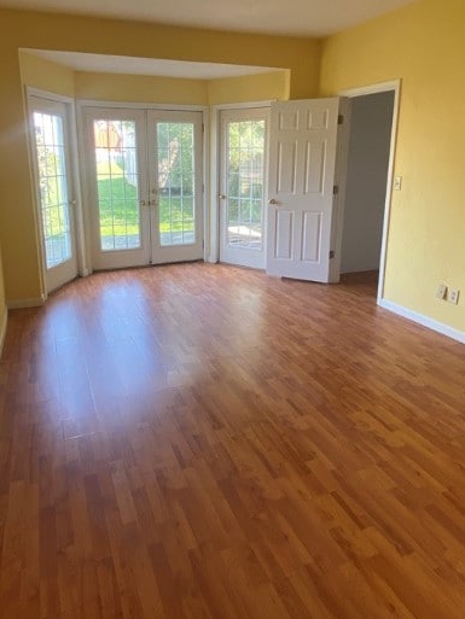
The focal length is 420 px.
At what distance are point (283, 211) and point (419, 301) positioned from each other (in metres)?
1.74

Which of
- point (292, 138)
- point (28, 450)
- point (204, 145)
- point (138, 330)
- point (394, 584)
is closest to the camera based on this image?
point (394, 584)

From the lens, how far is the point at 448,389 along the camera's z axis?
2.86 metres

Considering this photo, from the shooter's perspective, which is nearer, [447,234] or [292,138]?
[447,234]

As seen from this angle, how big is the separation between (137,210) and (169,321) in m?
2.00

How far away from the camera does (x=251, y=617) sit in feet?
5.04

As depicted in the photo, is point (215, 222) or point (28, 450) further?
point (215, 222)

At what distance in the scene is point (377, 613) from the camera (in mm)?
1570

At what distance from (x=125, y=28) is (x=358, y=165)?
9.61 ft

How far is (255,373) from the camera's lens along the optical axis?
298cm

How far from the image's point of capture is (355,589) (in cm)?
164

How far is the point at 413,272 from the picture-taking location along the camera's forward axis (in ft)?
12.3

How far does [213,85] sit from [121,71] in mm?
1159

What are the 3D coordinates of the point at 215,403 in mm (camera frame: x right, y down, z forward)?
(-109, 544, 2636)

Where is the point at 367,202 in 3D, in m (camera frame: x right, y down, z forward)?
(1.62, -1.32, 5.02)

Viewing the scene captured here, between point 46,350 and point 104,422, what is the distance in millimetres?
1076

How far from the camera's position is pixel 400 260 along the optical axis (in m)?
3.85

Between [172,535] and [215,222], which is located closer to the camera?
[172,535]

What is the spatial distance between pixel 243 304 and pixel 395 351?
1.47m

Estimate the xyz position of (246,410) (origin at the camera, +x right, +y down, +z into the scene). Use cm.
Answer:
(8, 57, 258)

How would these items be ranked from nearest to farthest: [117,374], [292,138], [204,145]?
[117,374]
[292,138]
[204,145]

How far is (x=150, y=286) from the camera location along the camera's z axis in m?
4.65

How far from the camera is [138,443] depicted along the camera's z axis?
7.48 feet
